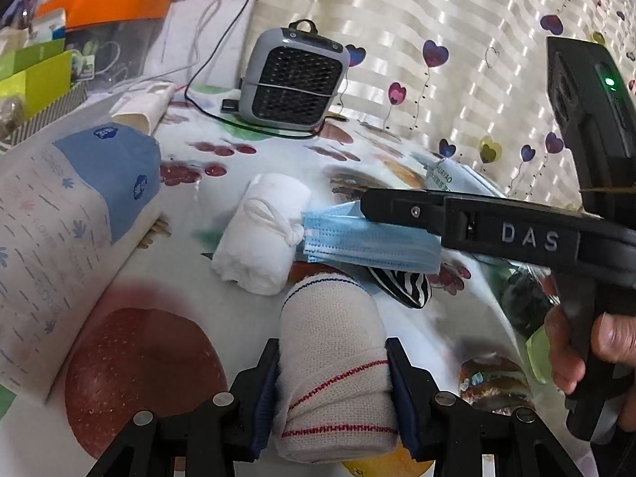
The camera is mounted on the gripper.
Estimate how far from the lens the white cloth seen at (336, 413) is. Answer in a sentence.
It's roughly 80 mm from the lens.
What width must the gripper clear to close on the white cloth seen at (336, 413)? Tell me briefly.
About 40 mm, judging by the image.
How far is the white cloth seen at (336, 413) located from the grey heater seen at (295, 71)? Tell me briefly.
328 mm
Need depth of the grey heater from the camera. Tell me briefly.
Around 255 mm.
